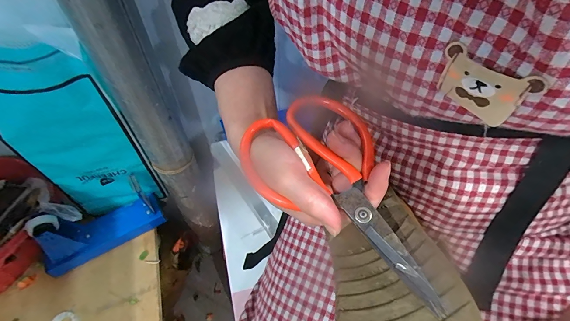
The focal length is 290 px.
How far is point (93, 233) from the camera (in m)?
0.483
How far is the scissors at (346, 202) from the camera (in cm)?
21.2
